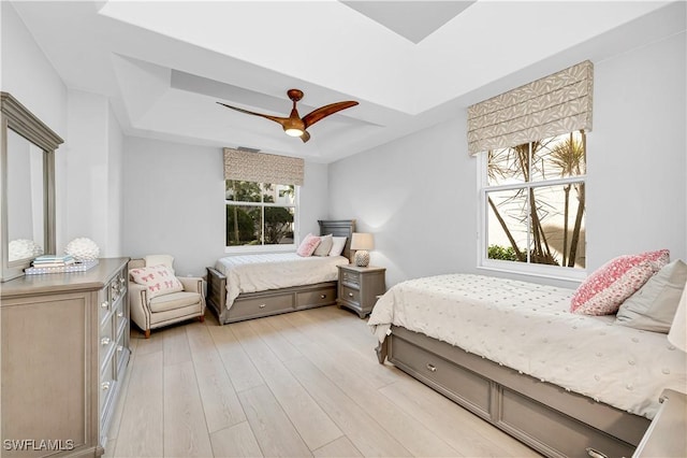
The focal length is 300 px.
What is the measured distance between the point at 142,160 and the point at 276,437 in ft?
13.5

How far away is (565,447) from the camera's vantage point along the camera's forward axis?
1.55 m

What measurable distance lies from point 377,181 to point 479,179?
170 centimetres

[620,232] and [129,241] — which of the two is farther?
[129,241]

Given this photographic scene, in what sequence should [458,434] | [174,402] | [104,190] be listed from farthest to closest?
[104,190]
[174,402]
[458,434]

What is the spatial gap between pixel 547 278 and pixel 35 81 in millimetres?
4241

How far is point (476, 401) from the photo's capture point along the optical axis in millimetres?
1984

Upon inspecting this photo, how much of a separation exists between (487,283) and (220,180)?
4136 millimetres

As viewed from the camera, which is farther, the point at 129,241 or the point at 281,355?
the point at 129,241

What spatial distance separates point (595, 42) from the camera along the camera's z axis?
207 cm

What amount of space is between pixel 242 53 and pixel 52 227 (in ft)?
6.51

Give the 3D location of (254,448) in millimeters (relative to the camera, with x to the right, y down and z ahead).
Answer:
(-508, 1259, 1694)

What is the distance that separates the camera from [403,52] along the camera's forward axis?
3.05 metres

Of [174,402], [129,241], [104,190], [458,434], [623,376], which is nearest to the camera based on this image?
[623,376]

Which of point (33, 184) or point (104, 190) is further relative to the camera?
point (104, 190)

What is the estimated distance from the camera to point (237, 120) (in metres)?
4.43

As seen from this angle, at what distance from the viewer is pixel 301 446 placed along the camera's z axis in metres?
1.71

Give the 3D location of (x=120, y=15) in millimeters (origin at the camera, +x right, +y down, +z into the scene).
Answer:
(-1368, -1309, 1814)

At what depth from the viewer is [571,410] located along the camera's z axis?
1493 millimetres

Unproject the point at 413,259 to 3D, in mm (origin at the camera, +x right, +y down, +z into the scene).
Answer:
(941, 409, 3953)

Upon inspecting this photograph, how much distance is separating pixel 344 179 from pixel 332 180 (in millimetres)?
434

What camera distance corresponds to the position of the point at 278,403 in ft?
6.94

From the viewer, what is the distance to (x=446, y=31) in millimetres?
2703
